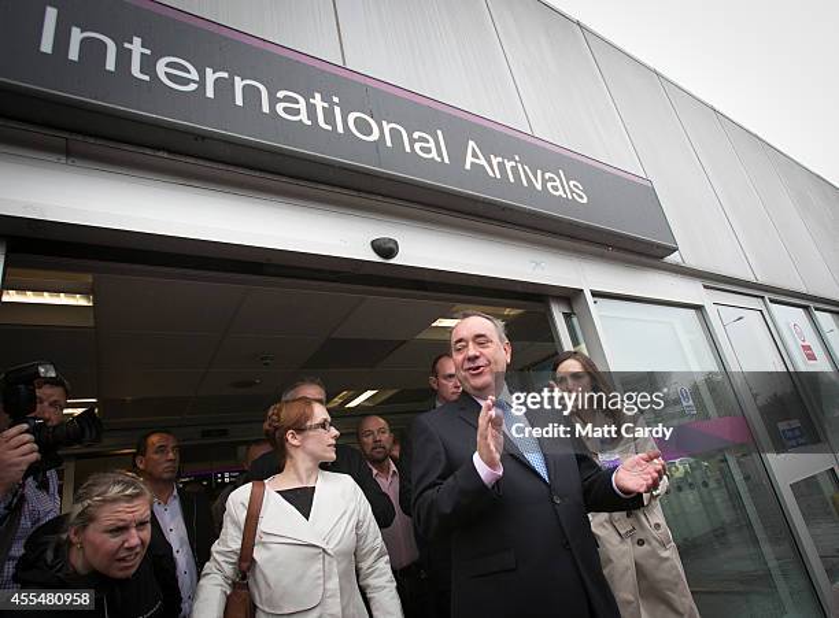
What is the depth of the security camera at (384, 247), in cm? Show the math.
Edge pixels: (370, 247), (399, 247)
Real size ≈ 12.8 cm
Size in pixels = 399 - 370 = 29 px
Focal length ≈ 460 px
Distance from the camera = focal length × real size / size in pixels = 460 × 12.8 / 29 = 203.0 cm
